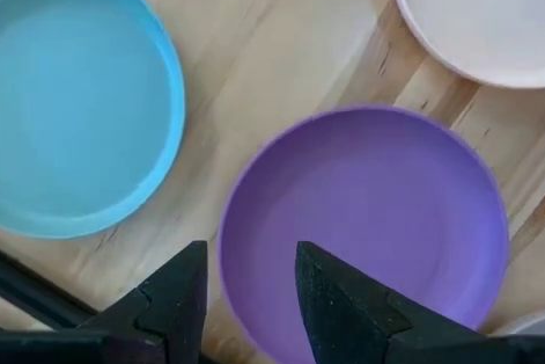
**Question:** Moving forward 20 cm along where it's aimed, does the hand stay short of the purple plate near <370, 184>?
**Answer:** Nope.

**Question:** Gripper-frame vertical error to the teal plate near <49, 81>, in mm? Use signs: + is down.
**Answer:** -39

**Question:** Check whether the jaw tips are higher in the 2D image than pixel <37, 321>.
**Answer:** Yep.

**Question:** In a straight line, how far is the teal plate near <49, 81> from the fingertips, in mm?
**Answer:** 227

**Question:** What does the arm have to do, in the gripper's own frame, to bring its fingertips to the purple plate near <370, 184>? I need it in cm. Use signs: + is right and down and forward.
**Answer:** [9.7, 3.2, 16.2]

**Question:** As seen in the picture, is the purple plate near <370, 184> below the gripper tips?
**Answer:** Nope.

